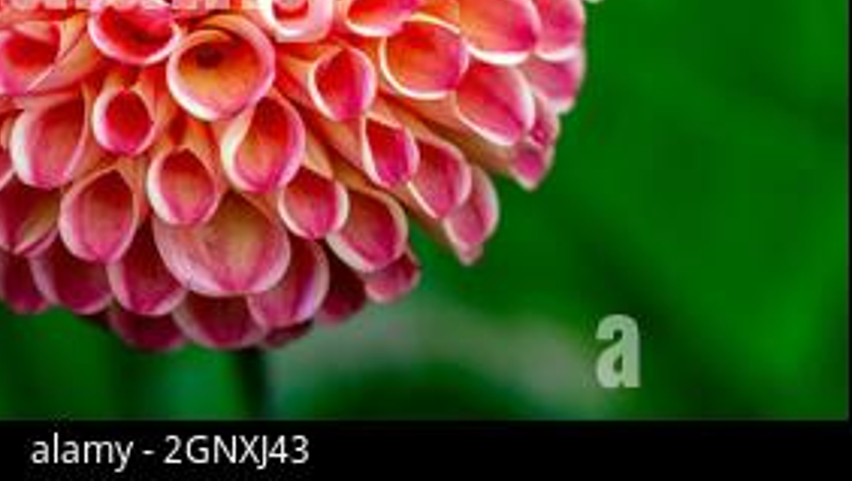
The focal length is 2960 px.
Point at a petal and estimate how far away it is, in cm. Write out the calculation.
Location: (225, 249)
Opposite edges: (158, 249), (288, 249)
Span in the image = 288 − 158 = 130 px
Physical span ≈ 1.1 cm
Depth = focal length × physical span / span in the image = 2960 × 1.1 / 130 = 25.0 cm
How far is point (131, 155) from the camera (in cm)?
24.2
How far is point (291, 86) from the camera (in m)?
0.25
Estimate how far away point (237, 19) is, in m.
0.24
